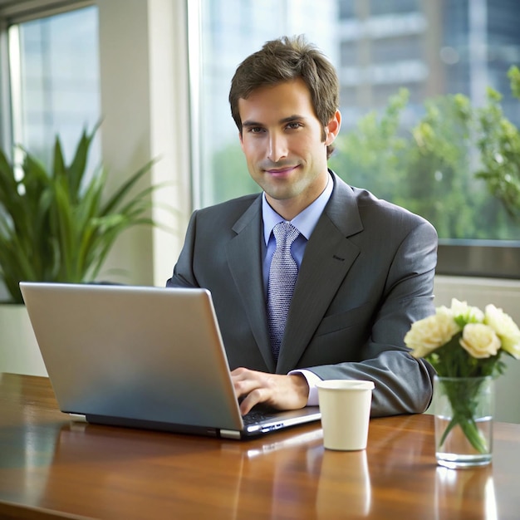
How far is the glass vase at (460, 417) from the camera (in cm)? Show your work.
Edge pixels: (463, 378), (463, 467)
Real size ≈ 11.9 cm
Size in the image = 467 - 378 = 89 px
Focal length ≈ 1620 px
Distance = focal length * real size / size in the image = 1620 * 11.9 / 89 = 216.6 cm
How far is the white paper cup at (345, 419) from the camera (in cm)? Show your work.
Edge pixels: (345, 379), (345, 451)
Real size ≈ 9.9 cm
Size in the image = 451 - 379 = 72 px
Distance = focal length * real size / size in the image = 1620 * 9.9 / 72 = 222.8 cm
